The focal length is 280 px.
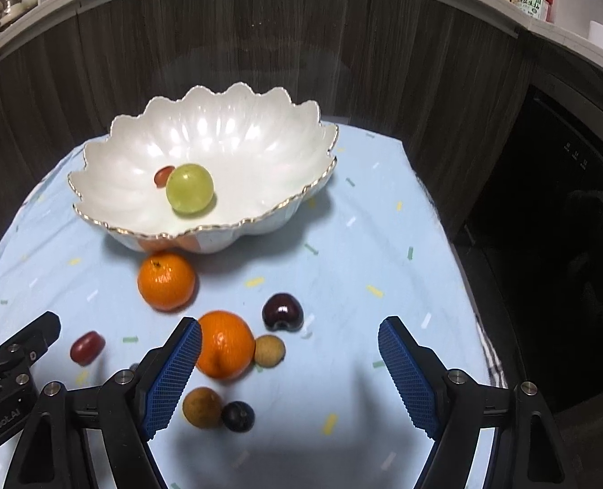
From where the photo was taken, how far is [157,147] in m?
0.319

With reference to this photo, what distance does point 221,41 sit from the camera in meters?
0.405

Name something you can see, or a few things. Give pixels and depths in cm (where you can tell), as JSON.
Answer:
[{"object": "white scalloped bowl", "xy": [286, 218], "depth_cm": 21.3}, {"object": "dark appliance", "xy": [578, 229]}, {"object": "green fruit", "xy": [189, 188], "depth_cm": 23.8}, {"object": "red grape tomato", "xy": [86, 347], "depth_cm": 15.7}]

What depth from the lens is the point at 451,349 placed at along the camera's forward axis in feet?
0.616

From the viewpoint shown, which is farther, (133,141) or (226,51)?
(226,51)

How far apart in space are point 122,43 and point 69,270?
0.483 m

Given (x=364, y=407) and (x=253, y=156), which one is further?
(x=253, y=156)

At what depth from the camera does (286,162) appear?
1.038ft

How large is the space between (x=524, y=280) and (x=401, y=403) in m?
0.556

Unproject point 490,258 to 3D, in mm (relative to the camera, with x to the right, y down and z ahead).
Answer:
(510, 38, 621)

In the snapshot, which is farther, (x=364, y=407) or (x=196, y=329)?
(x=364, y=407)

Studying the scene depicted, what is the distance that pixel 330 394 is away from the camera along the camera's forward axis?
169 mm

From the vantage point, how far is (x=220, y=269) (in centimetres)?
23.0

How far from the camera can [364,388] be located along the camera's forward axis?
172 mm

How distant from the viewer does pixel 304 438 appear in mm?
148

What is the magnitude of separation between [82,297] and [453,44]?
2.367 ft

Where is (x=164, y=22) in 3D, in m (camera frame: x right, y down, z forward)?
(-0.254, -0.427, 0.352)
